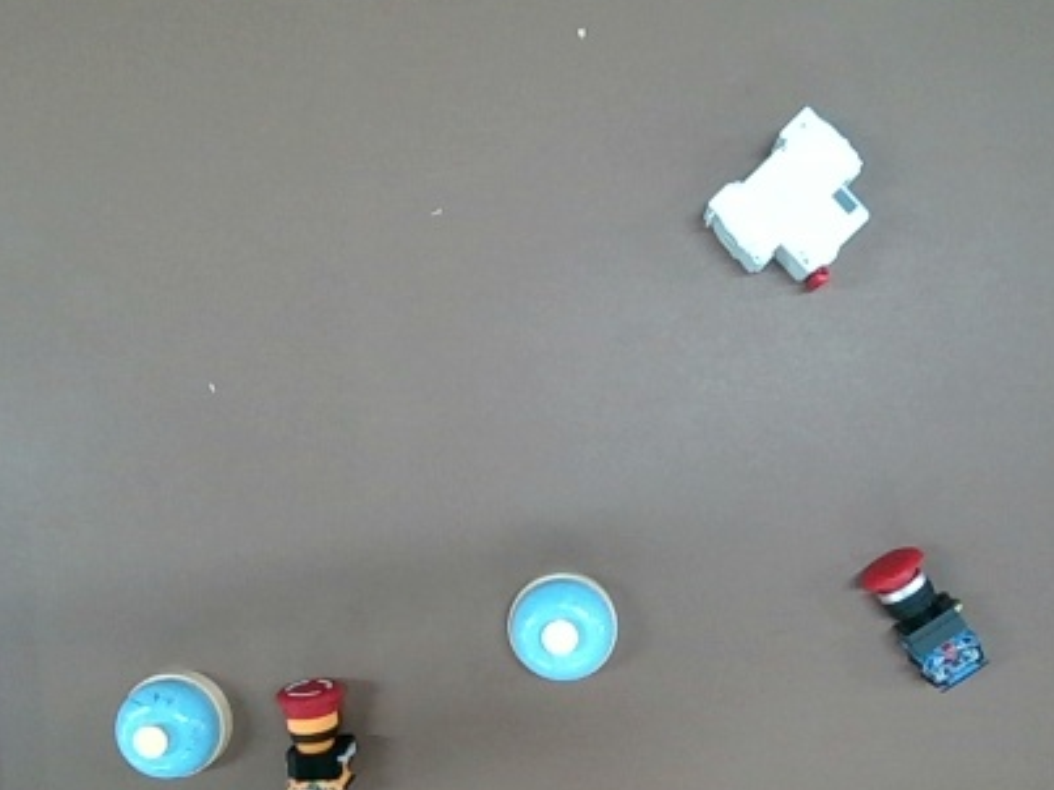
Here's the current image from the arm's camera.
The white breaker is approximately 8.4 cm in width.
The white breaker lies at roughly 54.0 cm from the camera.
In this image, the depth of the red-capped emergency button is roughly 57.6 cm.
